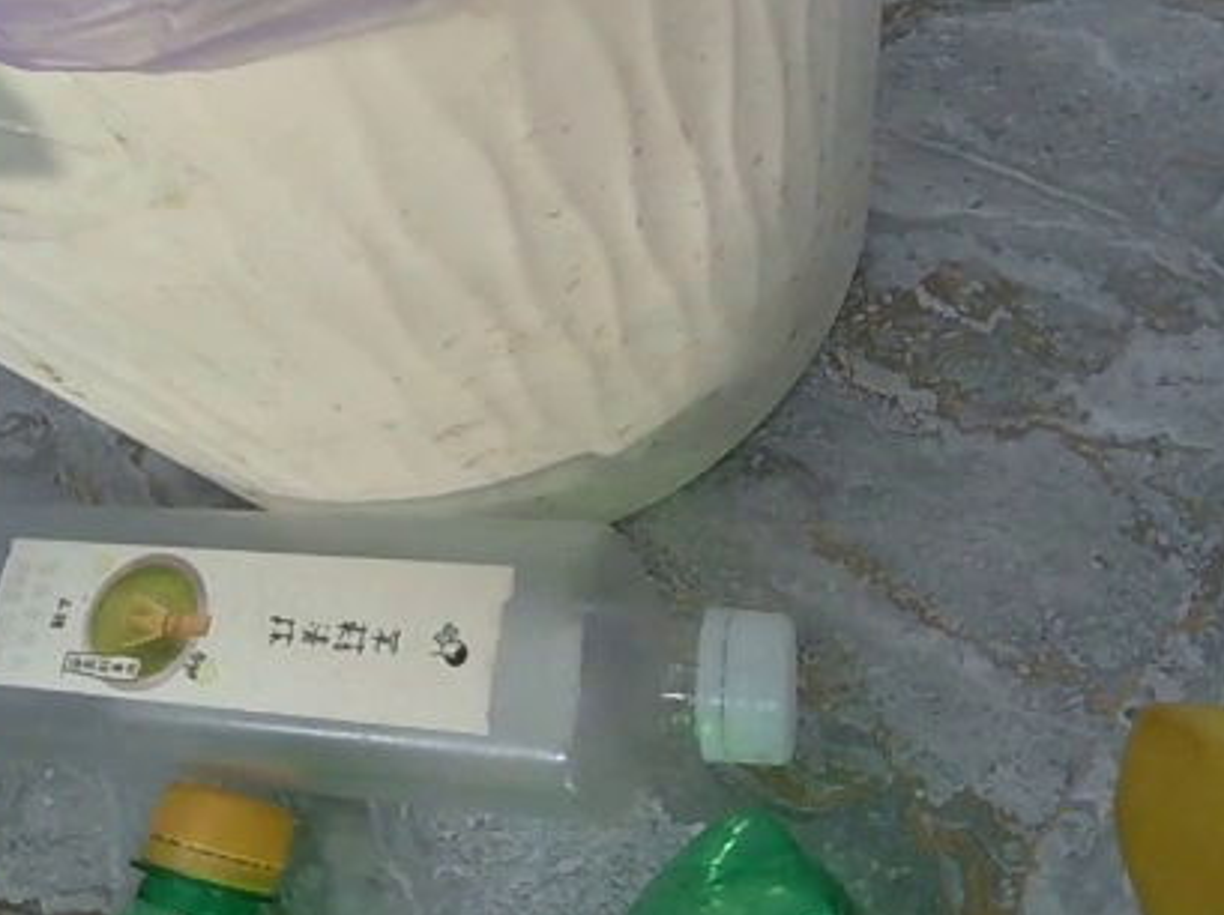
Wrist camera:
How wide should I open the fingers to get around the white cap in cm?
Answer:
approximately 2.0 centimeters
Can u tell how long the white cap is
(in cm)
Answer:
approximately 2.9 centimeters
